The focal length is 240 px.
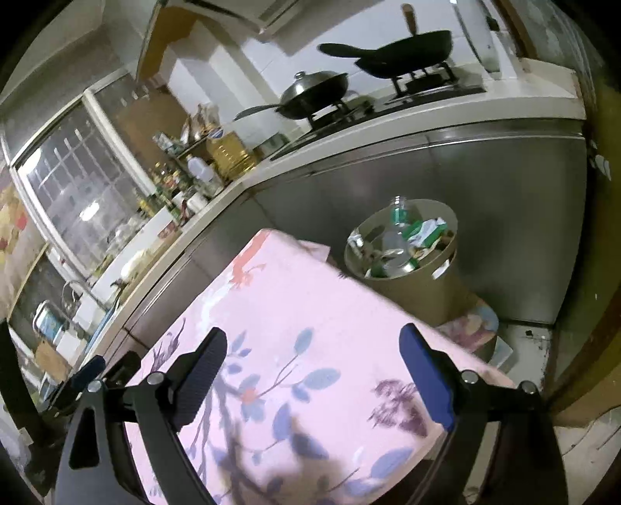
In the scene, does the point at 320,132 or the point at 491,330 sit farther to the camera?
the point at 320,132

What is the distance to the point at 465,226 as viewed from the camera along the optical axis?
1.608 ft

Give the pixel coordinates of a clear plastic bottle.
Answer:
(399, 217)

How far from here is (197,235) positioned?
82.6 cm

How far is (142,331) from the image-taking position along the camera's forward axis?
684mm

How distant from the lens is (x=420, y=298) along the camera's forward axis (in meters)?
0.36

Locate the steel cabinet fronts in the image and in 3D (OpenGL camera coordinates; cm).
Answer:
[485,217], at (39.6, 11.0, -43.5)

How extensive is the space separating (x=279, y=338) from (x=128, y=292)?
0.75 meters

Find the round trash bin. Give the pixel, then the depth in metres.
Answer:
[407, 268], 0.324 metres

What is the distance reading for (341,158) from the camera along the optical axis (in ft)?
1.90

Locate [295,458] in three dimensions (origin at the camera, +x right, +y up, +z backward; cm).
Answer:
(-1.8, -20.6, -19.2)

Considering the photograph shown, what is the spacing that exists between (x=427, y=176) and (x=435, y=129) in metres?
0.12

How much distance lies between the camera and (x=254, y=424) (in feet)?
0.81

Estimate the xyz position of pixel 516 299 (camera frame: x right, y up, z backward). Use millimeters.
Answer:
(608, -101, -514)

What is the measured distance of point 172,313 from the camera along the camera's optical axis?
2.516ft

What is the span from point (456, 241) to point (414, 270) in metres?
0.09

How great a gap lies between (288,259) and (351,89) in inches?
35.43

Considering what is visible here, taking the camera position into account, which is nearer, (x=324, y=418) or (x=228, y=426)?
(x=324, y=418)

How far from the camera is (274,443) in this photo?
215 mm

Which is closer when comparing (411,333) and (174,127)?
(411,333)
